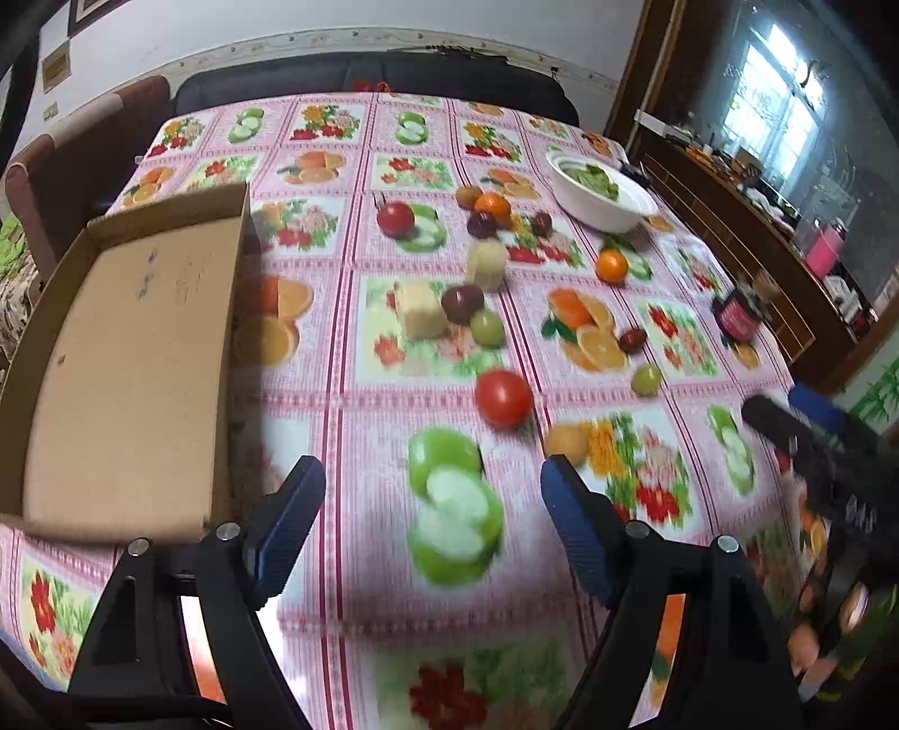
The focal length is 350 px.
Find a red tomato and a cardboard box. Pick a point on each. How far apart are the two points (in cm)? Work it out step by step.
Red tomato: at (504, 398), depth: about 17.7 cm
Cardboard box: at (135, 341), depth: about 17.9 cm
Difference in the image plane: about 25.1 cm
Depth difference = 17.9 - 17.7 = 0.2 cm
Distance = sqrt(difference in the image plane^2 + depth difference^2) = sqrt(25.1^2 + 0.2^2) = 25.1 cm
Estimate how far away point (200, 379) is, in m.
0.176
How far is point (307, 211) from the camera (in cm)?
29.6
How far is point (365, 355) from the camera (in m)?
0.212
